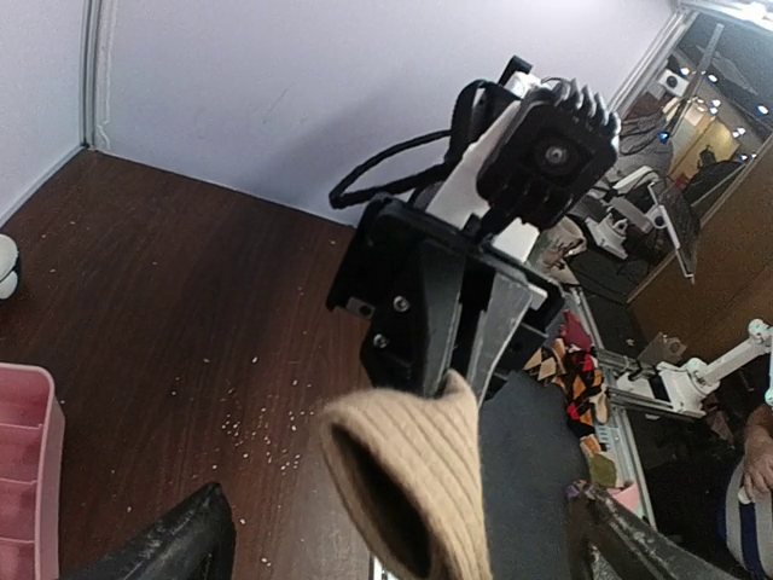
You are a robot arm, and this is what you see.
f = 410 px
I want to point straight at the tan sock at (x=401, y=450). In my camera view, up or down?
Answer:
Up.
